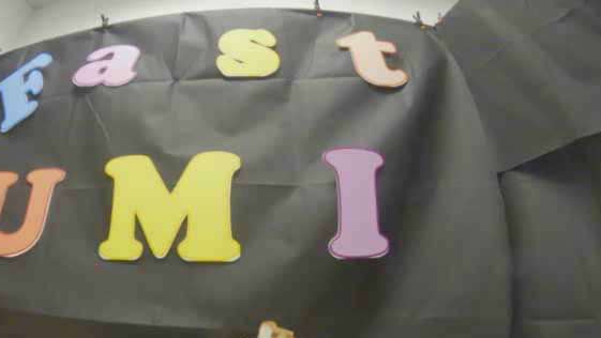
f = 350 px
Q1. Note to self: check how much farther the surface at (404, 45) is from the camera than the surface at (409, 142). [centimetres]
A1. 23.0

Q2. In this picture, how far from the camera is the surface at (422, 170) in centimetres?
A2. 99.3

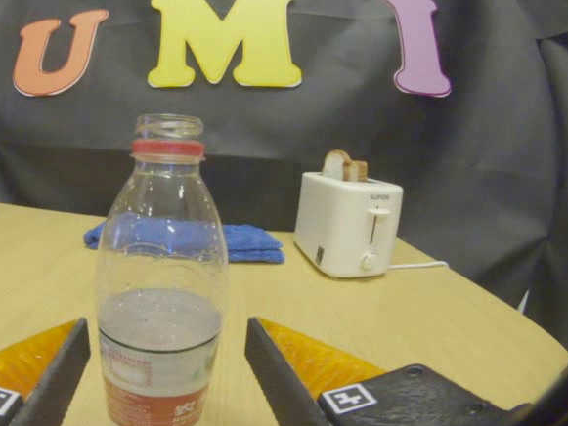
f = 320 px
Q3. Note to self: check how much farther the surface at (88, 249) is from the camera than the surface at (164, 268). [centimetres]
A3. 34.1

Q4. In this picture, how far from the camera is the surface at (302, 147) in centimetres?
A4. 72.9

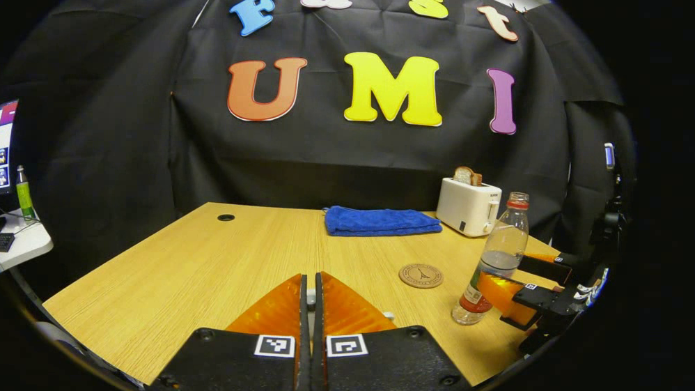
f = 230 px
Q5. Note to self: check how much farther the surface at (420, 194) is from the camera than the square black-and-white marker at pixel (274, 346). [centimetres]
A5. 69.3

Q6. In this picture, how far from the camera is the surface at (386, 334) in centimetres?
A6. 7.1

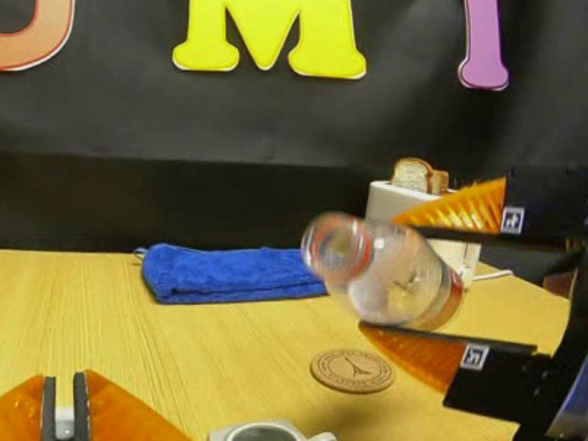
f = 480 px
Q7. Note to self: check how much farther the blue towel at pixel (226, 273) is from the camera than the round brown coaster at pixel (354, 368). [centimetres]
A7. 16.7

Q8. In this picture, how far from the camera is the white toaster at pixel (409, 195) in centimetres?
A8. 69.6

